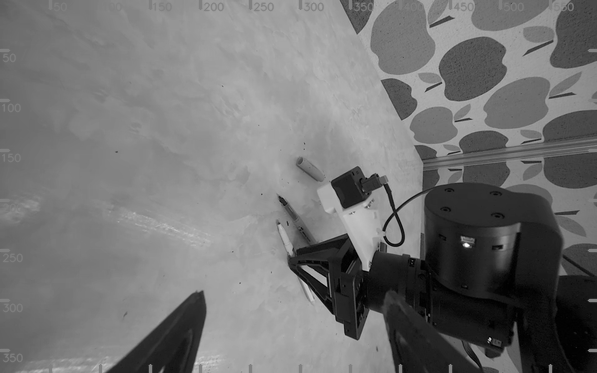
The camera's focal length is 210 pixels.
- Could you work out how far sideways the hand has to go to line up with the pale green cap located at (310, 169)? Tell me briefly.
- Just about 28 millimetres right.
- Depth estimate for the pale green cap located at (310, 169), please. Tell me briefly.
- 317 millimetres, roughly.
